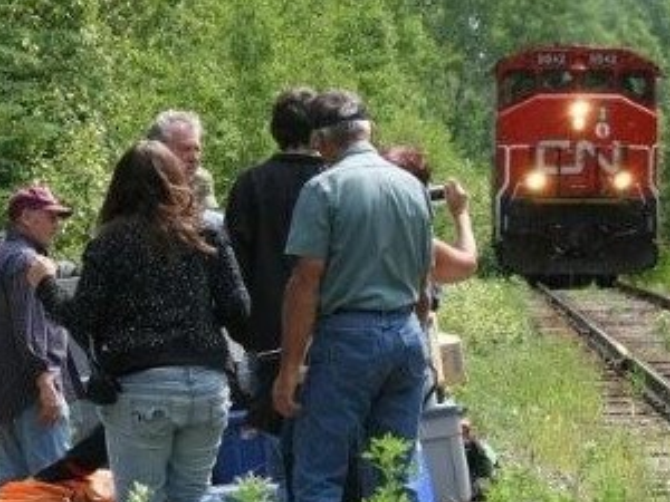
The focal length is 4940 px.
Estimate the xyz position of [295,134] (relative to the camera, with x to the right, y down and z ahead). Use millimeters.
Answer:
(-142, -423, 17985)

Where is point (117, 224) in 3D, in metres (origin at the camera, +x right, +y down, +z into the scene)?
(-0.71, -0.09, 16.01)

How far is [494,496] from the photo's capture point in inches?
599

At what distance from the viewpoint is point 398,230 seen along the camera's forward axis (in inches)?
668

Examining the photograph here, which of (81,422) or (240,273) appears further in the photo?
(81,422)

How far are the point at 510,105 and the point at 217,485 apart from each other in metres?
53.5

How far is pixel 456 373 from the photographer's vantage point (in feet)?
78.5

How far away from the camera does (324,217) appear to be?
16657 millimetres

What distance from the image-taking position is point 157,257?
16.0 meters

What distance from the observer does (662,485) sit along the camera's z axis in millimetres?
26074

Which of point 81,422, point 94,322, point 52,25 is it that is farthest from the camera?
point 52,25

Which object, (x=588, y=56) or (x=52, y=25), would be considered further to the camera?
(x=588, y=56)

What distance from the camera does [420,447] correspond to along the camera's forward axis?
2077cm

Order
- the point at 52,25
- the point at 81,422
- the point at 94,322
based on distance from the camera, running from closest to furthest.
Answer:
1. the point at 94,322
2. the point at 81,422
3. the point at 52,25

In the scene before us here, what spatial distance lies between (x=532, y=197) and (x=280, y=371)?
189 ft

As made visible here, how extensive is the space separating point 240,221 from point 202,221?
1.68 metres

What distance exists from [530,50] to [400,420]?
56.0 m

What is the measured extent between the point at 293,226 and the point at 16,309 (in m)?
3.59

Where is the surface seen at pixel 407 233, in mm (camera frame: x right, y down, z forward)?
(250, -62, 17034)

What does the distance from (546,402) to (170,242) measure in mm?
20058

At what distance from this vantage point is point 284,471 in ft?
59.9

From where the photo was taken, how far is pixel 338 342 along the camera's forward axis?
665 inches

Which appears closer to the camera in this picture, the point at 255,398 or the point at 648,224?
the point at 255,398
